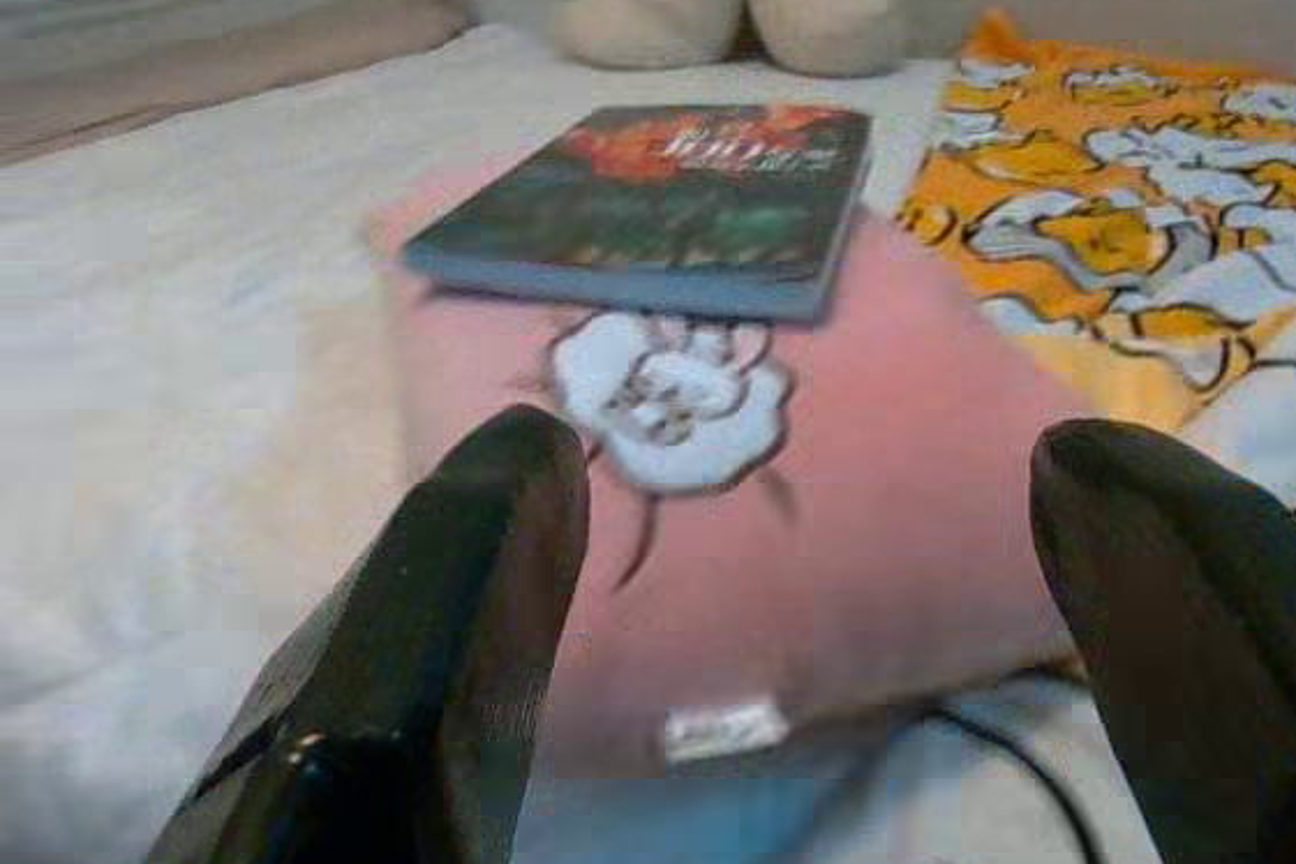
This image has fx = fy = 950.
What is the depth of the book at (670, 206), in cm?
36.4
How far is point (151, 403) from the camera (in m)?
0.490
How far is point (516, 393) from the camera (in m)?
0.282
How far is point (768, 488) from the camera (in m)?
0.251
